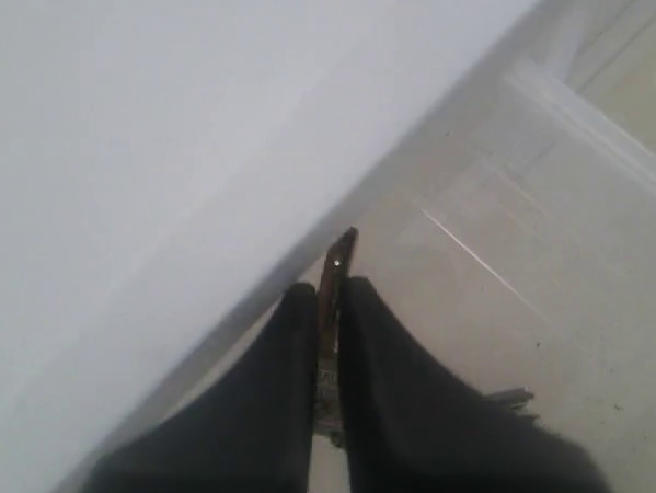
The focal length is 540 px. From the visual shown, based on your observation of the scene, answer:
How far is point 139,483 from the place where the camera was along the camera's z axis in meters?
0.05

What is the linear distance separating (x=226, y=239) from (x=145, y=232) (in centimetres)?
2.2

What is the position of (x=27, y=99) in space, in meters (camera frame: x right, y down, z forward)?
(-0.077, -0.038, 0.137)

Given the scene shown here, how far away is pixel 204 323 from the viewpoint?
0.11 m

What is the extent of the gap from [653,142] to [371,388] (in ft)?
0.95

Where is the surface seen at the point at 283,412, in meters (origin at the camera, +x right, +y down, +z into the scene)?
(-0.006, 0.022, 0.074)

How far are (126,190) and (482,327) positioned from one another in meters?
0.24

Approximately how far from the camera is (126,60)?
0.430ft

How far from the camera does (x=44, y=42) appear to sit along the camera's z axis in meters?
0.14

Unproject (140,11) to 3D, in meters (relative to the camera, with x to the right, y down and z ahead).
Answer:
(-0.046, -0.058, 0.132)

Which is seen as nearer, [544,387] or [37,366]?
[37,366]

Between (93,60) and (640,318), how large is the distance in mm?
284

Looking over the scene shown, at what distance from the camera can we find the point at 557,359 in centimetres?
29.7

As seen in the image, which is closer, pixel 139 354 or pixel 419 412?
pixel 419 412

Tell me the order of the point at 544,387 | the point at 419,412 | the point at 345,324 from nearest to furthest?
the point at 419,412
the point at 345,324
the point at 544,387

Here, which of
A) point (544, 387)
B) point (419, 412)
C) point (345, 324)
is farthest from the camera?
point (544, 387)

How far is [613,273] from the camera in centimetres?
29.6

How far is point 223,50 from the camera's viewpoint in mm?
124

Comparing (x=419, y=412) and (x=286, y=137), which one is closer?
(x=419, y=412)

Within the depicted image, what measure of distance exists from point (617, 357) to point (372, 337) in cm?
24.6

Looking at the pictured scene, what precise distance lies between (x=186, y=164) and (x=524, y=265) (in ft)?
0.78

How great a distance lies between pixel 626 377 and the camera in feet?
0.94

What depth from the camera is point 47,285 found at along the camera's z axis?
0.13m
